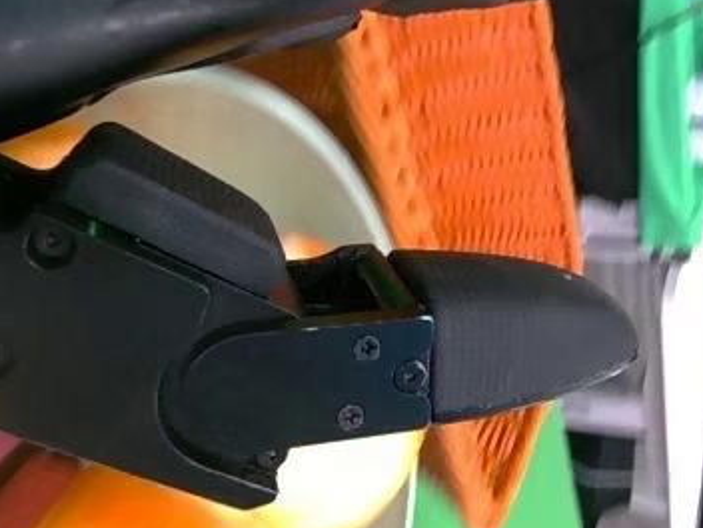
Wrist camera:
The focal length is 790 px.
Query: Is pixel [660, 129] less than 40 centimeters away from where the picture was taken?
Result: No
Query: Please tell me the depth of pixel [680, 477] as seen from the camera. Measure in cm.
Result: It's roughly 122.7 centimeters from the lens.
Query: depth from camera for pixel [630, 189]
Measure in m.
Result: About 0.924 meters from the camera.
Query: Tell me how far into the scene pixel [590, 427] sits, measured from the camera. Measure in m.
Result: That's 1.323 meters.
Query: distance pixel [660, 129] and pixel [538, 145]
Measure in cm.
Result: Best guess: 53.7 centimeters.
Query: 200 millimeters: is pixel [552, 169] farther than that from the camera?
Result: Yes
